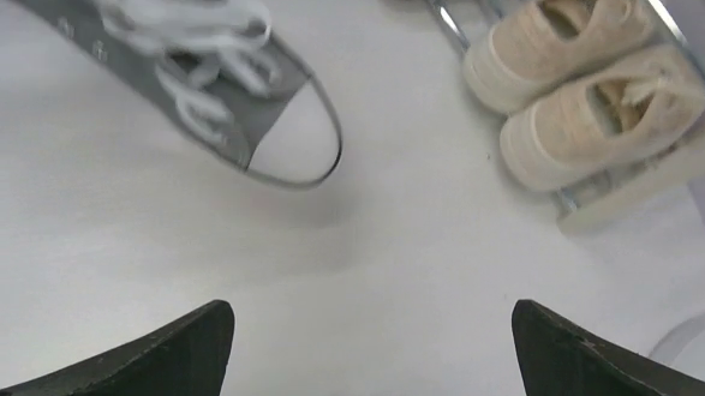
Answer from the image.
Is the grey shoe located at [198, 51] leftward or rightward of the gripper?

Easy: left.

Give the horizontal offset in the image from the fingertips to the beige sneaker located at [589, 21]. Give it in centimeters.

It's 18.1 cm right.

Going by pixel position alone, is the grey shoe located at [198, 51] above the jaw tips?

Yes.

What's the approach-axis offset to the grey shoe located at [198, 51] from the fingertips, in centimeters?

About 15.8 cm along the axis.

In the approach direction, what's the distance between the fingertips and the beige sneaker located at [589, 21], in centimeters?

It's 32.9 cm.

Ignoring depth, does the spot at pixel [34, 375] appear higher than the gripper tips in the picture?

No.

